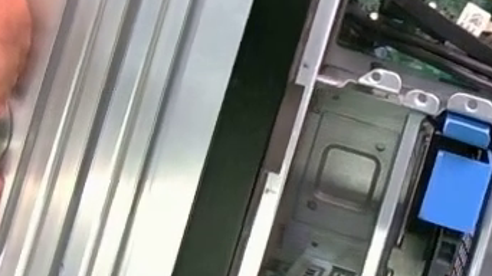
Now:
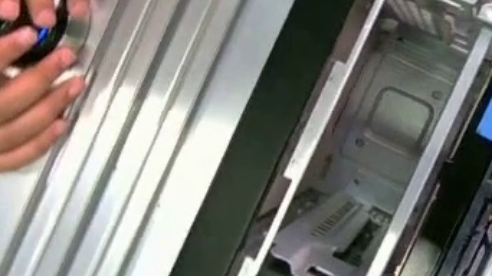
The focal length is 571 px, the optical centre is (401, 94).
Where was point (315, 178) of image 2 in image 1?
[273, 248]
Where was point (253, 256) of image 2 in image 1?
out of view
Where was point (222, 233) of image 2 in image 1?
out of view
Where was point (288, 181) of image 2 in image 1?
out of view
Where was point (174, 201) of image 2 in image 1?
out of view
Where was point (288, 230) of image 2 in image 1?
out of view
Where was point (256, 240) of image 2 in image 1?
out of view
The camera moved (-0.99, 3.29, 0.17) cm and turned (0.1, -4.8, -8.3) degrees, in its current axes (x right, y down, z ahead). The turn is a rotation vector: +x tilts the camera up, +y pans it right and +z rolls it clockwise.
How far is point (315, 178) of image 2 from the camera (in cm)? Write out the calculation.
In image 1: (273, 248)
Lens distortion: small
With the camera's turn undone = (273, 248) rotated by (-0.1, 4.8, 8.3) degrees = (302, 230)
Disparity in y = 230 - 178 = 52 px
Pixels from centre = 230 - 94 = 136 px
Depth = (focal length * move down - pixels from centre * move ahead) / disparity = (571 * 3.29 - 136 * 0.17) / 52 = (1878.59 - 23.12) / 52 = 1855.47 / 52 = 35.7 cm
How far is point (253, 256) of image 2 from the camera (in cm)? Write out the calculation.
In image 1: out of view, so can't triangulate
Depth ≈ 19.9 cm
